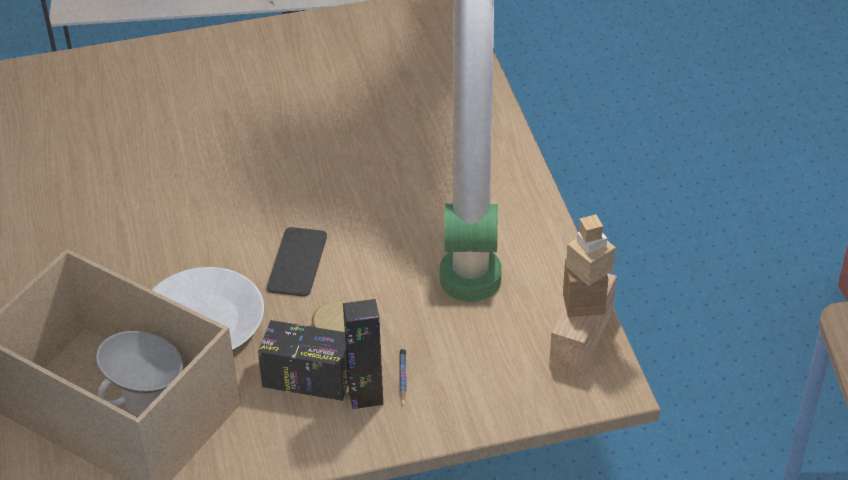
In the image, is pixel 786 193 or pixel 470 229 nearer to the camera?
pixel 470 229

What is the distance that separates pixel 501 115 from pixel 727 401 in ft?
2.553

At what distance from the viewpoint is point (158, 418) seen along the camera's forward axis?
7.189 feet

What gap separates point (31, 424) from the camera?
2.344 meters

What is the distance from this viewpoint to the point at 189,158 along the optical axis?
109.26 inches

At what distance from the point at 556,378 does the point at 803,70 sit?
5.757 feet

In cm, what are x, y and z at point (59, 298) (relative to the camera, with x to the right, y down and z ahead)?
(-54.3, 8.7, 240.4)

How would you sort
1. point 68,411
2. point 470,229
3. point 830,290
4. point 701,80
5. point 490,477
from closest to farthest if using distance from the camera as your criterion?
point 68,411
point 470,229
point 490,477
point 830,290
point 701,80

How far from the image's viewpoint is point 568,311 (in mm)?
2389

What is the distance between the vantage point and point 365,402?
7.782ft

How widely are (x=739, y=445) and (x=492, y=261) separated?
0.825 m

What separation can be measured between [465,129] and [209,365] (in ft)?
1.660

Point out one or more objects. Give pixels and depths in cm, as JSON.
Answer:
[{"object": "bowl", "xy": [139, 361], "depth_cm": 231.6}, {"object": "block", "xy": [579, 336], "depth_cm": 237.1}]

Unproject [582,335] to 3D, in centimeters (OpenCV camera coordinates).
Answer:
(23.3, 14.0, 237.3)

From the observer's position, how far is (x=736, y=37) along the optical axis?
157.01 inches

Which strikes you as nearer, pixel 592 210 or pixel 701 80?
pixel 592 210

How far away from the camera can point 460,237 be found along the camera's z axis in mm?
2444

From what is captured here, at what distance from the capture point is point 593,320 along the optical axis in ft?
7.852
